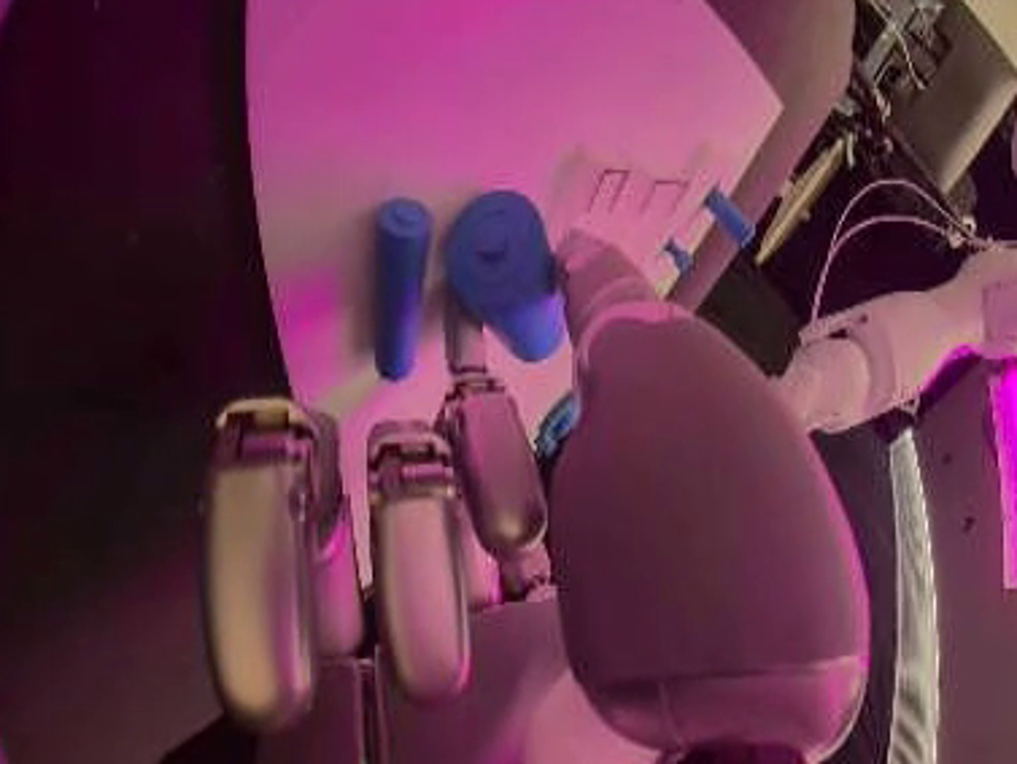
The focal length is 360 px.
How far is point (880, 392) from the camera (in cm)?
32.2
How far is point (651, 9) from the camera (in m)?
0.100
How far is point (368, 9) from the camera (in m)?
0.051
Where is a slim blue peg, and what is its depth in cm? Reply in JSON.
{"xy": [400, 282], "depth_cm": 8.9}
